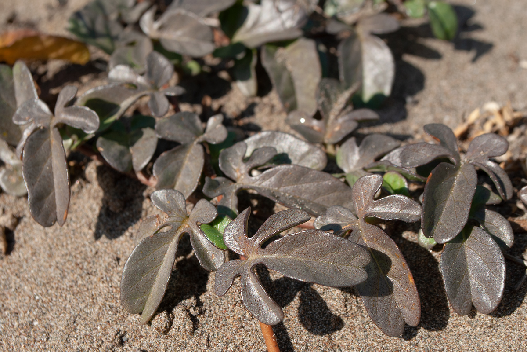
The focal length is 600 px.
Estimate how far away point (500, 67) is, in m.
0.28
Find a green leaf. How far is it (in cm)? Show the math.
Pixel: (216, 230)
Endpoints: (214, 245), (219, 215)
Size in the image = sqrt((219 - 214)^2 + (245 - 215)^2) = 30 px
Physical size: about 1.0 cm
Depth = focal length * physical size / size in the image = 600 * 1.0 / 30 = 20.0 cm
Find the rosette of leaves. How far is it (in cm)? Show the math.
Pixel: (384, 254)
Endpoints: (359, 179), (400, 333)
Size in the image = sqrt((400 - 359)^2 + (333 - 179)^2) = 159 px
Physical size: about 5.0 cm
Depth = focal length * physical size / size in the image = 600 * 5.0 / 159 = 18.9 cm
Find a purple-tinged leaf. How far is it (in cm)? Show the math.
Pixel: (287, 259)
Endpoints: (218, 269), (366, 254)
Size in the image = sqrt((366 - 218)^2 + (269 - 254)^2) = 149 px
Physical size: about 4.5 cm
Depth = focal length * physical size / size in the image = 600 * 4.5 / 149 = 18.1 cm
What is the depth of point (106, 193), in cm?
23.6
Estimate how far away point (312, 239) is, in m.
0.18
